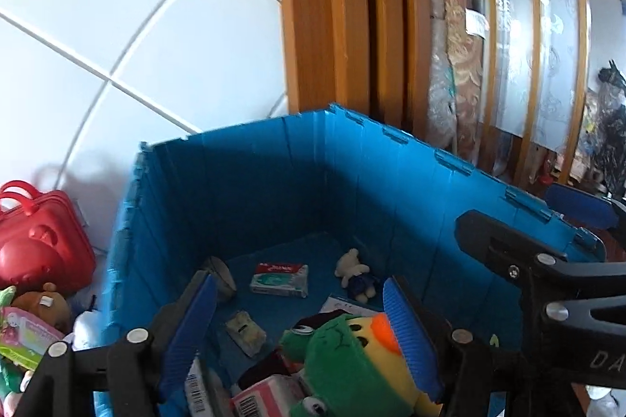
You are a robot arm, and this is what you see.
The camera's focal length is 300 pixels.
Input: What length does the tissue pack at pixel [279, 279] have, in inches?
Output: 4.3
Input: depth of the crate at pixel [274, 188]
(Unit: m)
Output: 0.614
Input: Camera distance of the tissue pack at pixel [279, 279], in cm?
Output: 55.7
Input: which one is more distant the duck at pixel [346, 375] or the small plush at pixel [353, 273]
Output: small plush
